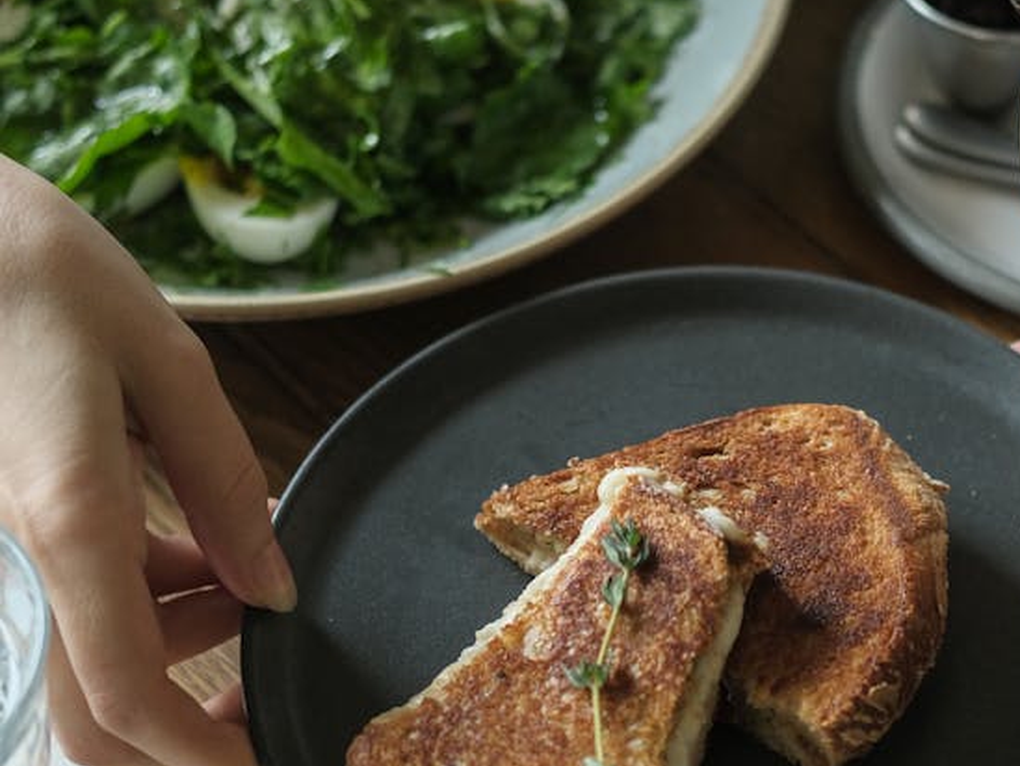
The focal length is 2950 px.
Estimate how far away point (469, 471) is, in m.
0.747
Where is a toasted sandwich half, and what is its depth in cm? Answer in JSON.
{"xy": [565, 737], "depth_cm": 66.6}
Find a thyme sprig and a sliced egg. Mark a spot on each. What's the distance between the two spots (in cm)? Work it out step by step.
Thyme sprig: pixel (599, 666), depth ≈ 66.9 cm
Sliced egg: pixel (246, 220), depth ≈ 82.1 cm
Gap in the image plane ≈ 15.3 cm
Depth gap = 82.1 - 66.9 = 15.2 cm
Distance = √(gap in the image plane² + depth gap²) = √(15.3² + 15.2²) = 21.6 cm
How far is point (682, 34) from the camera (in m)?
0.886
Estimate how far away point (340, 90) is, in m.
0.847
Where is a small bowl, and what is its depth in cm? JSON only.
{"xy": [961, 2], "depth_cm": 86.1}
